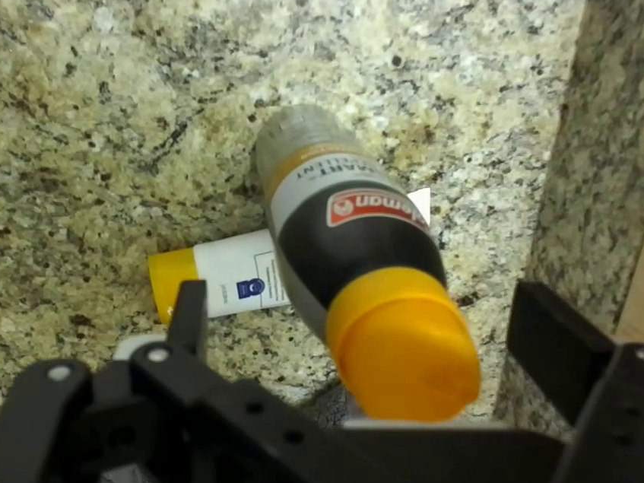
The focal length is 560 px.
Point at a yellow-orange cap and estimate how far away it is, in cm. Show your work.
Position in the image: (398, 338)
Edge pixels: (340, 374), (465, 322)
Span in the image = sqrt((465 - 340)^2 + (374 - 322)^2) = 135 px
Real span ≈ 3.2 cm
Distance = focal length * real span / span in the image = 560 * 3.2 / 135 = 13.3 cm
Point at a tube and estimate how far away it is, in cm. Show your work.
Position in the image: (236, 264)
Edge pixels: (208, 242), (225, 315)
Span in the image = sqrt((225 - 208)^2 + (315 - 242)^2) = 75 px
Real span ≈ 4.2 cm
Distance = focal length * real span / span in the image = 560 * 4.2 / 75 = 31.4 cm
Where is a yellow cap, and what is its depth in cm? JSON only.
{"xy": [172, 268], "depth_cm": 29.8}
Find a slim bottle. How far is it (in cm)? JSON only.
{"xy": [361, 270], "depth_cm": 14.5}
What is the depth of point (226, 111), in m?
0.291
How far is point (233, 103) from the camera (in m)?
0.290
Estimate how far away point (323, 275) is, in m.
0.153
